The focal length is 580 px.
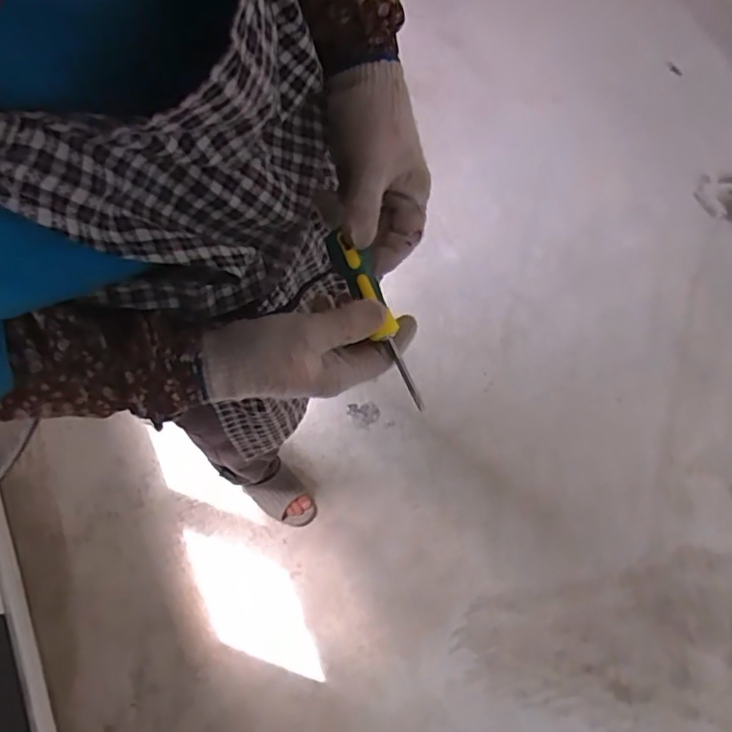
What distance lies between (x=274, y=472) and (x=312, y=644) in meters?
0.330

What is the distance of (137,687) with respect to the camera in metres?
1.028

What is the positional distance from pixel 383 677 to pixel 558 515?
478 millimetres

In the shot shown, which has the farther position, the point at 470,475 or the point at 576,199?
the point at 576,199

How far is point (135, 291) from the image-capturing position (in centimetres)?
39.0

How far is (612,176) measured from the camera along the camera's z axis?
161.9cm

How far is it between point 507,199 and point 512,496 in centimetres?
82.3

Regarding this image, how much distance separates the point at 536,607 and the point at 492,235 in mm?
920

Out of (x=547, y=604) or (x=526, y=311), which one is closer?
(x=547, y=604)

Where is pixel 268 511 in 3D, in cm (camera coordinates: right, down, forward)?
(-19.6, 29.1, 115.7)

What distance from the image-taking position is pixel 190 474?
119.0 cm

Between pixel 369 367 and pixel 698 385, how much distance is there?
121.2cm

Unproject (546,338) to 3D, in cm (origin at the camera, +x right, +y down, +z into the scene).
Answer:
(44.3, -6.8, 141.8)

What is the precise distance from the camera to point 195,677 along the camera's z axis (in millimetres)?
1048

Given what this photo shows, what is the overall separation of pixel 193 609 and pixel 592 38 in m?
1.924

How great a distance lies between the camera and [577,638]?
3.648 feet

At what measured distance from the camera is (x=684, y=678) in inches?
43.47

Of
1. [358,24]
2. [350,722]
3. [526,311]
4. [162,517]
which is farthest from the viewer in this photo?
[526,311]

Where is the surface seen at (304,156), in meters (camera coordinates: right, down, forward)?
(-0.045, -0.153, 0.422)

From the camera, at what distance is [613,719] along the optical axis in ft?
3.516

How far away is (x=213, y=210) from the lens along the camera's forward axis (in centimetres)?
37.1

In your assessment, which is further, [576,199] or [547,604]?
[576,199]

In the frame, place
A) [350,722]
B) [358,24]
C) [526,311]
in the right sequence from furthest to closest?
[526,311], [350,722], [358,24]
